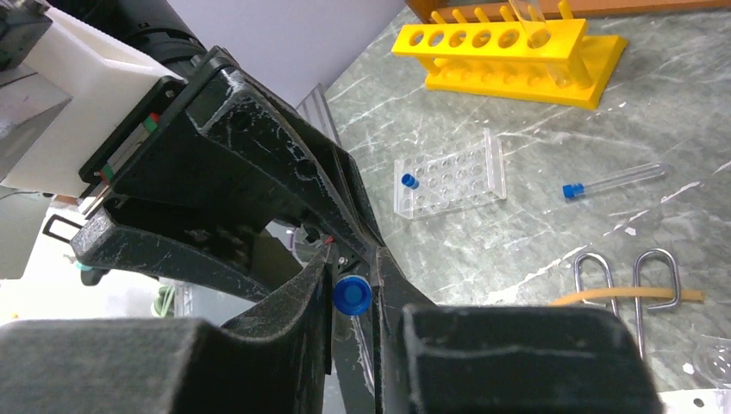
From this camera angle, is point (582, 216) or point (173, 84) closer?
point (173, 84)

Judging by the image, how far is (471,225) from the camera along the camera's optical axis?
0.435 metres

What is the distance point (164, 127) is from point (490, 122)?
0.409m

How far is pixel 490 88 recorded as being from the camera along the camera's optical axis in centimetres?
45.7

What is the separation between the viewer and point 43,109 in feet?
0.341

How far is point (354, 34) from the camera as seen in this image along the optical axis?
0.674m

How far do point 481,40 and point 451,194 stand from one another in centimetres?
17.7

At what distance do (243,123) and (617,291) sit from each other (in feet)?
1.071

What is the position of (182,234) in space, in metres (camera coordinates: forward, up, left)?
(0.145, -0.011, 0.074)

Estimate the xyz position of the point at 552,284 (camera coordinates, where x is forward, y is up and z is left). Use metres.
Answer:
(0.359, -0.076, -0.174)

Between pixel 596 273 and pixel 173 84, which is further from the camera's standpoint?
pixel 596 273

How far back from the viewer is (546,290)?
1.185 ft

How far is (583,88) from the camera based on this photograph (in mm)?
380

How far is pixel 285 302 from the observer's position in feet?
0.285

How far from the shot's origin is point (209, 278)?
15.5 centimetres

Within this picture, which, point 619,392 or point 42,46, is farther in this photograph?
point 42,46

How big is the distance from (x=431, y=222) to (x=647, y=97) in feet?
0.839

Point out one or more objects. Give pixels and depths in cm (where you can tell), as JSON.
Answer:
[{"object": "yellow tube rack", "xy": [518, 59], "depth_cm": 36.2}, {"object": "blue cap", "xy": [351, 295], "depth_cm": 11.7}, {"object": "clear well plate", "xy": [448, 177]}]
